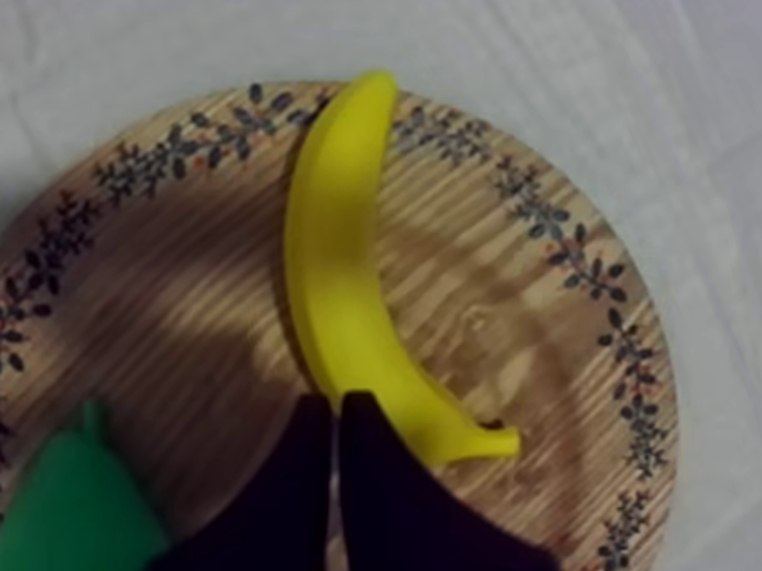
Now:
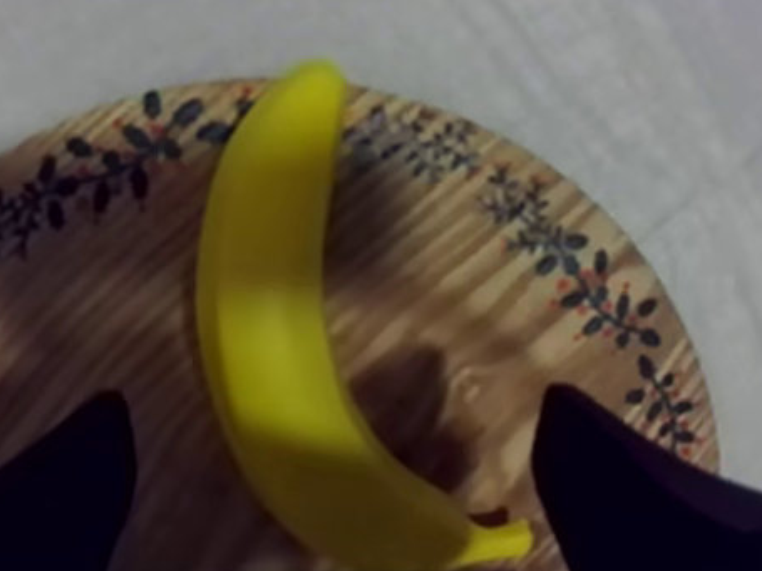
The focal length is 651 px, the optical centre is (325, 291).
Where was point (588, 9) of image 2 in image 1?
[584, 41]
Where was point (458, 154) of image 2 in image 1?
[474, 145]
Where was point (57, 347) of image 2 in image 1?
[170, 266]
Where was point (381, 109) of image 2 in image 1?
[420, 109]
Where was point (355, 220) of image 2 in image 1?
[398, 188]
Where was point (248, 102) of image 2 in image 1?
[326, 98]
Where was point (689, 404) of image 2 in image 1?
[650, 352]
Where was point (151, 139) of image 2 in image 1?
[254, 119]
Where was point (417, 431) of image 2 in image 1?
[435, 351]
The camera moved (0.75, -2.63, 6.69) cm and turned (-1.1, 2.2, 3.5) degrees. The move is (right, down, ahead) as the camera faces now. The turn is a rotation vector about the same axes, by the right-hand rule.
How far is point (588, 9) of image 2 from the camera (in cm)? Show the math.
Match in image 1: (584, 41)
Lens distortion: too large to triangulate
Estimated depth ≈ 20.7 cm
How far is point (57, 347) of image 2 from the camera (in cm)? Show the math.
Match in image 1: (170, 266)
Lens distortion: too large to triangulate
Estimated depth ≈ 17.5 cm
